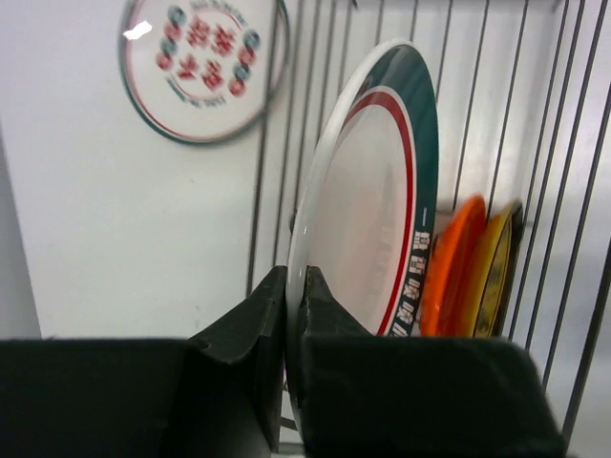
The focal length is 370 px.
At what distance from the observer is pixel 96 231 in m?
0.479

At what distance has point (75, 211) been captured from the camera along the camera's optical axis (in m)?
0.485

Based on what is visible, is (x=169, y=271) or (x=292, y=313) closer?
(x=292, y=313)

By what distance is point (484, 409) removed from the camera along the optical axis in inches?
1.18

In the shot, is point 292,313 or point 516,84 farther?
point 516,84

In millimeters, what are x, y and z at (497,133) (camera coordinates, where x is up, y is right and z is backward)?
(94, 176, -343)

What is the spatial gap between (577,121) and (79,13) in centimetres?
55.6

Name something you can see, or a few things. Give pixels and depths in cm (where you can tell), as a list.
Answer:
- orange plate [453, 252]: 24.2 cm
- yellow plate [492, 277]
- white plate [368, 200]: 19.6 cm

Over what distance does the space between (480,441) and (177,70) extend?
46.0 centimetres

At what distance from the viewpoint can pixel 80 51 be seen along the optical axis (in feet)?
1.488

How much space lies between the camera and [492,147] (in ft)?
1.134

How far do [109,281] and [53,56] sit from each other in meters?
0.294

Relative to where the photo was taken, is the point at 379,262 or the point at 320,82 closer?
the point at 379,262

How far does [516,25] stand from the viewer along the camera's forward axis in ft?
1.081

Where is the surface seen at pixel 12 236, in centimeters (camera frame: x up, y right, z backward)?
(-0.3, -42.2, -52.6)

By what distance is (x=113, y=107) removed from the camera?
45.0cm

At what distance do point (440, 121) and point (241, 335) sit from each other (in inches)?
13.17

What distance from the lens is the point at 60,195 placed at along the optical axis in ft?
1.601
